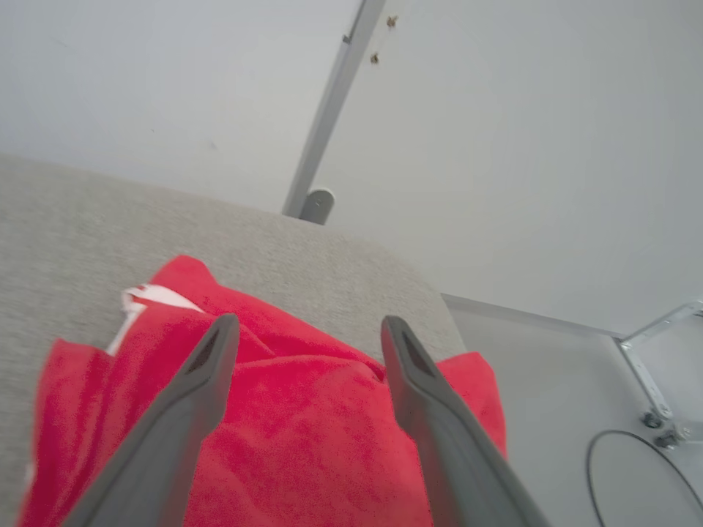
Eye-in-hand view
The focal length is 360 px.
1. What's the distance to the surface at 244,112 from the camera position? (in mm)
373
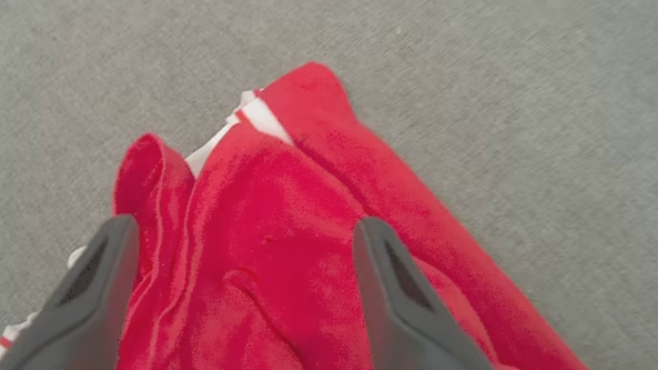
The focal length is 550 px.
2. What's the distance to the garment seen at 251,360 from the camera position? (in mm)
160
